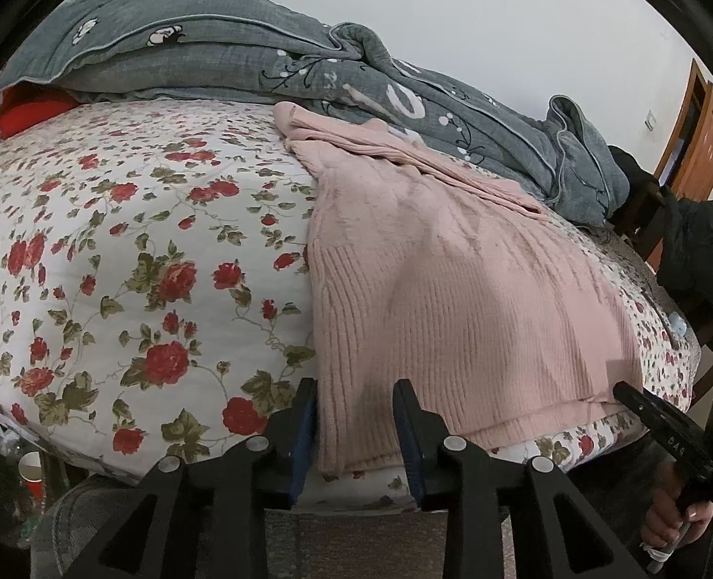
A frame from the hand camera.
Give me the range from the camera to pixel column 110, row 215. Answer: 12.0 centimeters
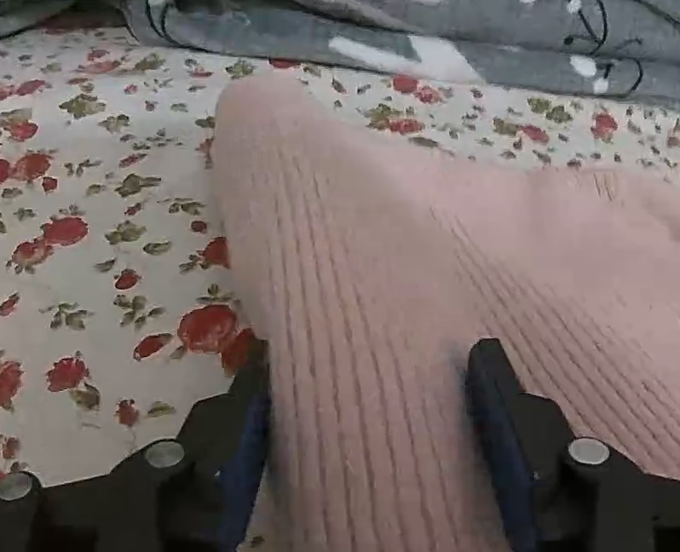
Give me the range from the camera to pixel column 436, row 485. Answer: 9.6 centimeters
